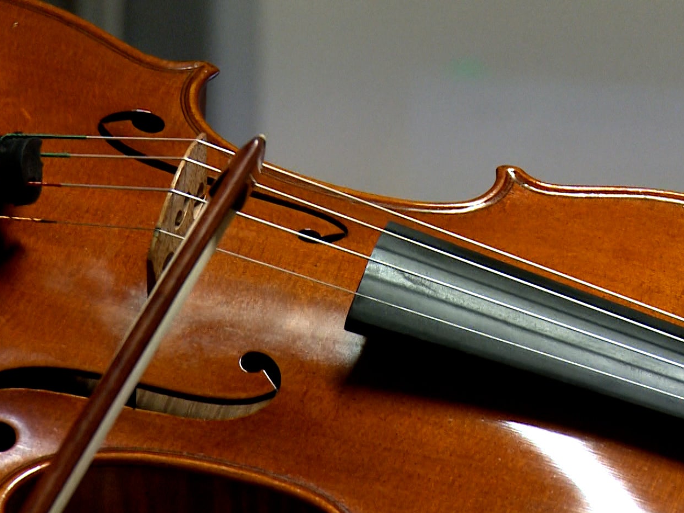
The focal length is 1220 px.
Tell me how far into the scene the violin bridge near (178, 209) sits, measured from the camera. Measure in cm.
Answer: 27.4
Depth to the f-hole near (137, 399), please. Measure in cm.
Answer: 27.0
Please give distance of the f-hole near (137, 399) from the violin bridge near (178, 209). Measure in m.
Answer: 0.044
